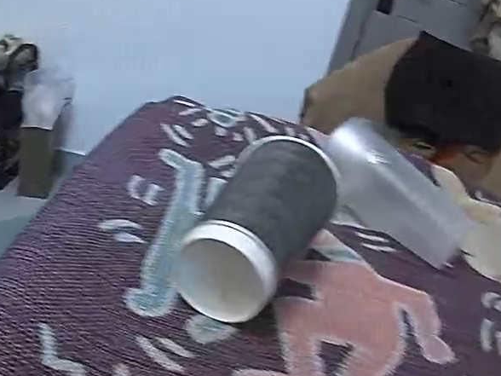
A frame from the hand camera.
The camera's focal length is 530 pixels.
Suppose a fan blew on the frosted plastic cup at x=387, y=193 from the side that faces away from the centre of the picture. Which way would it get pushed, right or left?
Left
Would the frosted plastic cup be left of centre in a horizontally flipped copy of this image?
Yes
